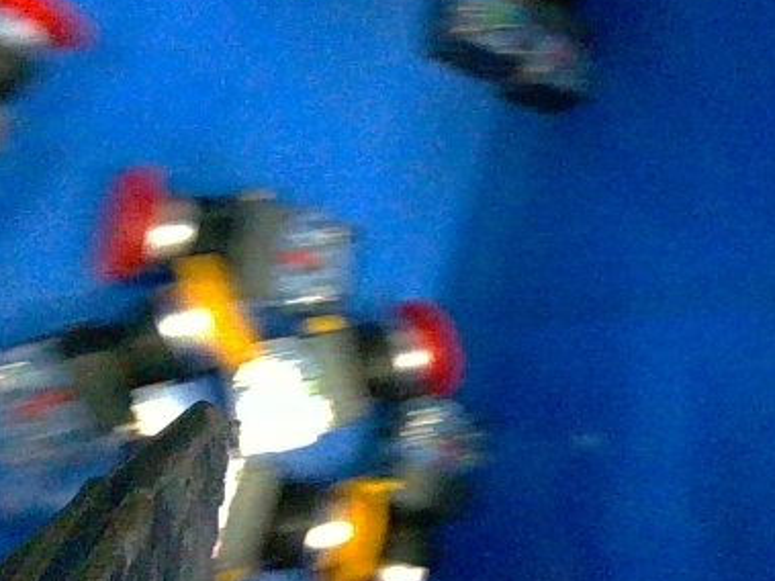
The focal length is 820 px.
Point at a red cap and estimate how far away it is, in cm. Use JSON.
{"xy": [133, 201], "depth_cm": 24.9}
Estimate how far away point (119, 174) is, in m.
0.26
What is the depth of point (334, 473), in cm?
28.5
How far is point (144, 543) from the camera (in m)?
0.08
